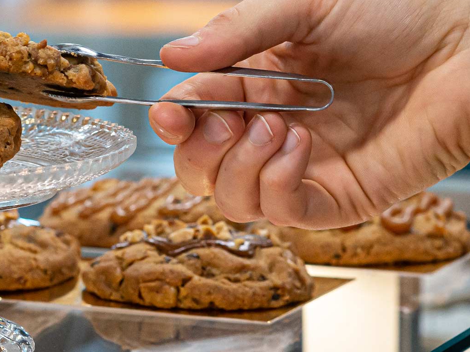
The metal tongs near [188, 101] lies at a distance from the square gold tray near [77, 298] of about 148 mm.
In real life, the cookie with chocolate drizzle near [199, 268] is about 100 mm long.
From the viewpoint of this photo, the square gold tray near [77, 298] is 577 mm away.
